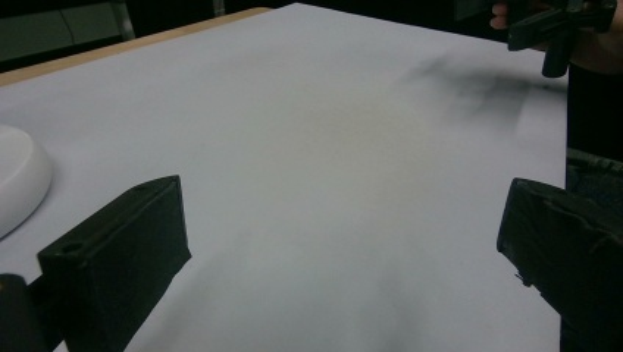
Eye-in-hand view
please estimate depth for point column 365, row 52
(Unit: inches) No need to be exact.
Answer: 18
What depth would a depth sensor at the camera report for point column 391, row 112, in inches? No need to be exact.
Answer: 13
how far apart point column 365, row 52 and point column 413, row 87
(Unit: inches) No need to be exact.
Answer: 5
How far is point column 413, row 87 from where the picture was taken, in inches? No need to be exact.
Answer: 15
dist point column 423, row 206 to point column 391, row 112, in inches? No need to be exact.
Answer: 5
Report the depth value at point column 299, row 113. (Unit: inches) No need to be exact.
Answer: 12
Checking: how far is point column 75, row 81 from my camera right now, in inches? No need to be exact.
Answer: 14
